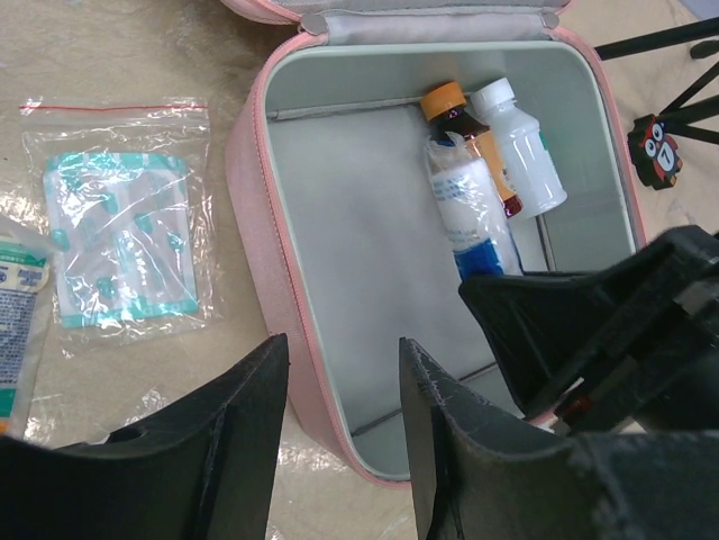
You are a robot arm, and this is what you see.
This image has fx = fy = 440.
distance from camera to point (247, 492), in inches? 3.7
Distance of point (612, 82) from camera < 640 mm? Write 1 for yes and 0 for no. 1
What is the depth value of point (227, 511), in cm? 7.9
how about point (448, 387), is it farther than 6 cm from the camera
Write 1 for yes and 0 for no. 1
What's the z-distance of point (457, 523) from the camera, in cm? 6.1
